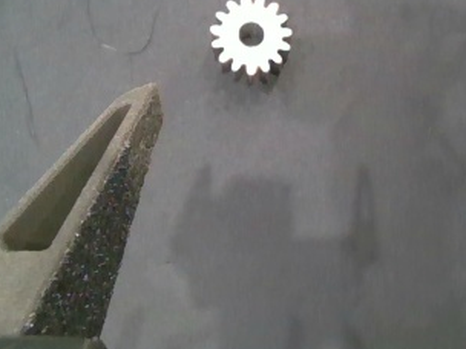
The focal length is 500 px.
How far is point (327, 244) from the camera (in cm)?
32.5
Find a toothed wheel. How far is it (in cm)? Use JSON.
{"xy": [250, 45], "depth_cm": 32.2}
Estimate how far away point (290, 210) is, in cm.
32.5
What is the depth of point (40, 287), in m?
0.07
